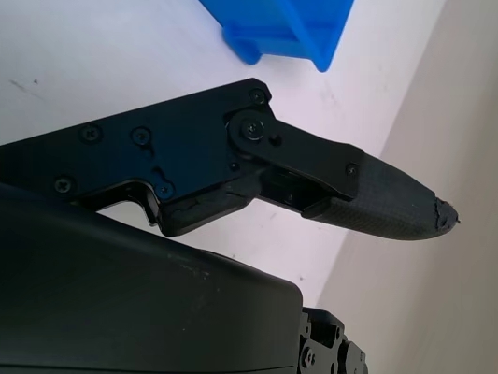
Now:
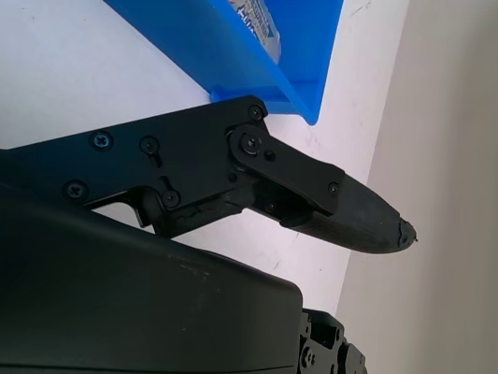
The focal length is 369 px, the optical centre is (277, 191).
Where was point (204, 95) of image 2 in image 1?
[215, 28]
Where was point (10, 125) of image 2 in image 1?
[7, 25]
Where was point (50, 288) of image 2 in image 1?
on the gripper
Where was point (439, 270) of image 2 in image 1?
[439, 246]
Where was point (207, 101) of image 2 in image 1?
[219, 35]
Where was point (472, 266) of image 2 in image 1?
[474, 246]
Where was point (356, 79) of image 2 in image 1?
[387, 38]
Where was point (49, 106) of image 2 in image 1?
[48, 12]
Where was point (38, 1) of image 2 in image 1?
out of view
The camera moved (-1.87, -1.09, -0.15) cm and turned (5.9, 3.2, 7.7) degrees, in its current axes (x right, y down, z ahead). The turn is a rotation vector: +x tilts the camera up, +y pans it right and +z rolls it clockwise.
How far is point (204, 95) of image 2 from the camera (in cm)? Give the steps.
In image 1: (215, 28)
Lens distortion: small
Without the rotation = (215, 28) rotated by (-5.9, -3.2, -7.7) degrees = (178, 81)
Disparity in x = 178 - 204 = -26 px
Pixels from centre = 178 - 277 = -99 px
Depth = (focal length * move right - pixels from centre * move ahead) / disparity = (369 * (-1.87) - (-99) * (-0.15)) / (-26) = (-690.03 - 14.85) / (-26) = -704.88 / (-26) = 27.1 cm
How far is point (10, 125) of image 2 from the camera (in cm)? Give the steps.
In image 1: (7, 25)
Lens distortion: small
Without the rotation = (7, 25) rotated by (-5.9, -3.2, -7.7) degrees = (-33, 101)
Disparity in x = -33 - 10 = -43 px
Pixels from centre = -33 - 277 = -310 px
Depth = (focal length * move right - pixels from centre * move ahead) / disparity = (369 * (-1.87) - (-310) * (-0.15)) / (-43) = (-690.03 - 46.5) / (-43) = -736.53 / (-43) = 17.1 cm
